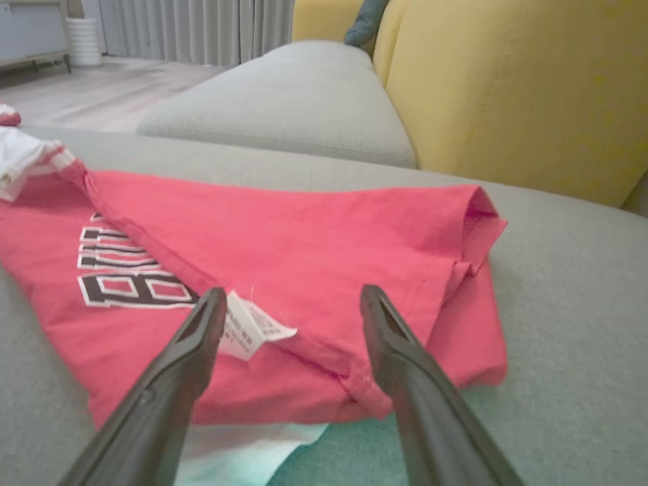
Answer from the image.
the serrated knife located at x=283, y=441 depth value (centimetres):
No serrated knife in this image
spatial distance the surface at x=478, y=113 to the surface at x=223, y=103 (centimetres):
46.5
nearest pick (the garment located at x=275, y=250, the surface at x=553, y=63):
garment located at x=275, y=250
the surface at x=110, y=76 range from camera (centimetres):
261.5
